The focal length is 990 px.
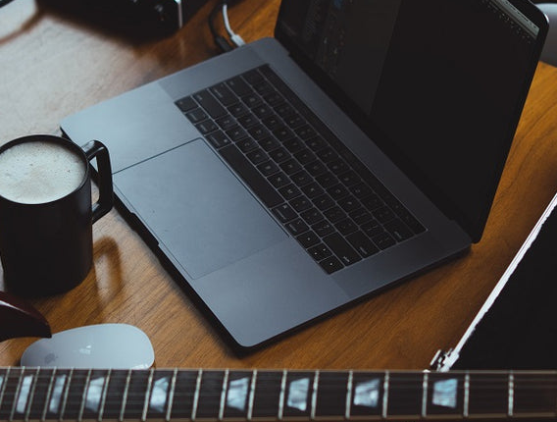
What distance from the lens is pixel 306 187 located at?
42.8 inches

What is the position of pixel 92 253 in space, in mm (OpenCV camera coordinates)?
(-195, 45, 1032)

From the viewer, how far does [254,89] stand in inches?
46.9

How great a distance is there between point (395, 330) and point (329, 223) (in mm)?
134

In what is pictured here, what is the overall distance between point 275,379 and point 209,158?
365 mm

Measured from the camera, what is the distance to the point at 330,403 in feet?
2.63

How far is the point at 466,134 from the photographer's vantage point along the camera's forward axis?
39.4 inches

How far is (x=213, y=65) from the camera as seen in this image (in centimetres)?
122

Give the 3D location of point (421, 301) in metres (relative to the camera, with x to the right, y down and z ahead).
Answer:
(0.15, 0.09, 1.03)

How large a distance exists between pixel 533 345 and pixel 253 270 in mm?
281

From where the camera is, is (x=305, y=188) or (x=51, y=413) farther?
(x=305, y=188)

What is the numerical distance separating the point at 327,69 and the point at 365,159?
5.2 inches

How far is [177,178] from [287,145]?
134mm

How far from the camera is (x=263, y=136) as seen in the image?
1139mm

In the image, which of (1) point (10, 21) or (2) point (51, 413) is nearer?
(2) point (51, 413)

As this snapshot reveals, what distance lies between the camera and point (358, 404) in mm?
798

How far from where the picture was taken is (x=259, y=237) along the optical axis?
1.04 m

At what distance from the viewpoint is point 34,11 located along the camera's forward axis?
131cm

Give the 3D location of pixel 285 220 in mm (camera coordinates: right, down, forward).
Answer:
(8, 10, 1057)

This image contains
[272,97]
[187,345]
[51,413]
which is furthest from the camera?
[272,97]

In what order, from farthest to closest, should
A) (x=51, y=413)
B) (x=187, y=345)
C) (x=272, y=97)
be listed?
(x=272, y=97), (x=187, y=345), (x=51, y=413)

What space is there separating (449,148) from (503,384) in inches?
12.0

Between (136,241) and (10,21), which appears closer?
(136,241)
